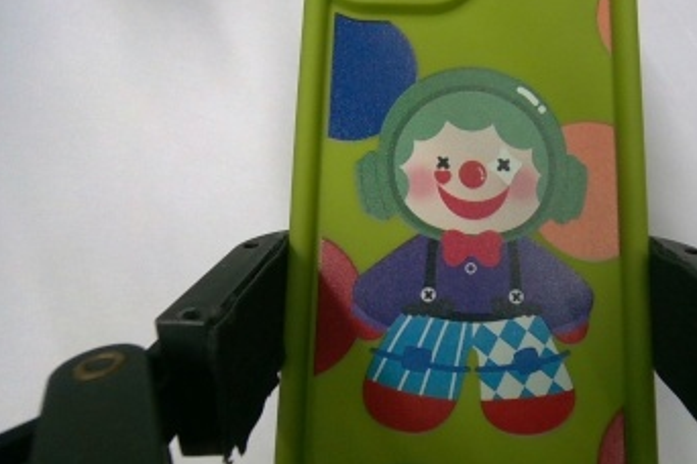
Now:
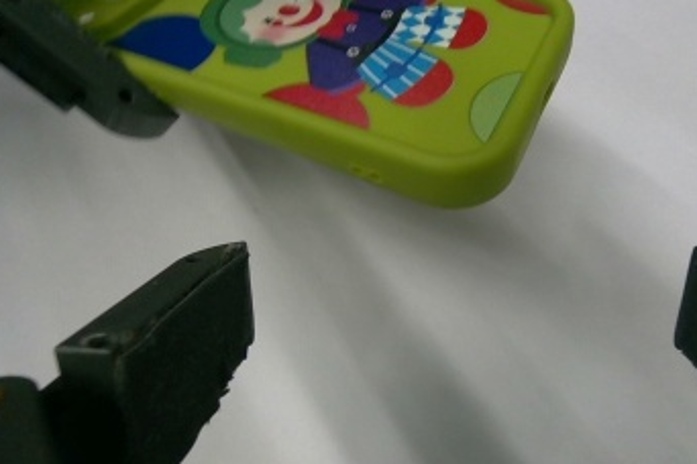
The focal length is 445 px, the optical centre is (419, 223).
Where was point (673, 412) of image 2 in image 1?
hidden
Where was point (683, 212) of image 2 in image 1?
hidden
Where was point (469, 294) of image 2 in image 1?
hidden
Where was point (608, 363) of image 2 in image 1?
hidden
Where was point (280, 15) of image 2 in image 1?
moved
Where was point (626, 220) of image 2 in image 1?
hidden
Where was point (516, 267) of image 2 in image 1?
hidden
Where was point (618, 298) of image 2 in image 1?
hidden
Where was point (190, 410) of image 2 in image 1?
on the gripper
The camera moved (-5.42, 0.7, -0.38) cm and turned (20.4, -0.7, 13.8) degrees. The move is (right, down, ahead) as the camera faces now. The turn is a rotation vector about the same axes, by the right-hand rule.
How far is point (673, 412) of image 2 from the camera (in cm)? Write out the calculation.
Same point in image 1: hidden, so can't triangulate
Depth by eye ≈ 13.0 cm
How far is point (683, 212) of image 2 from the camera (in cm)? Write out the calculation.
Same point in image 1: hidden, so can't triangulate
Depth by eye ≈ 16.3 cm
